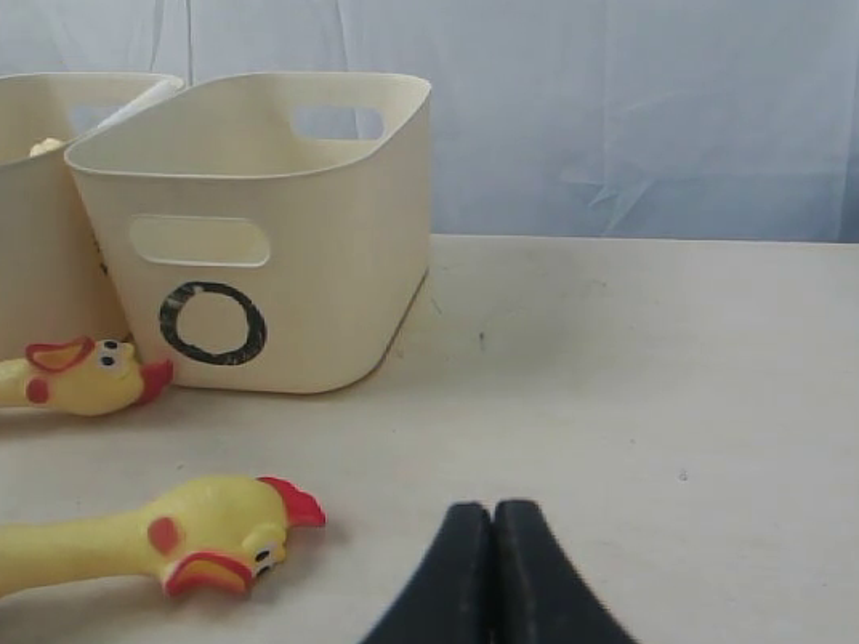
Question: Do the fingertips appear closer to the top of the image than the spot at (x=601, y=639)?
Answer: yes

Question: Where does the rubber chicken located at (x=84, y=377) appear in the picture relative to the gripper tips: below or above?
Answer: above

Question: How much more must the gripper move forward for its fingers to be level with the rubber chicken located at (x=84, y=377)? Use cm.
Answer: 31.4cm

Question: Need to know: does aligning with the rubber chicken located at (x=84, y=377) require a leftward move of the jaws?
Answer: yes

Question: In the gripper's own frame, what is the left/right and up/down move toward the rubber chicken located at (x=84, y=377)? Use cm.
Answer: left: 22.6cm, down: 10.0cm

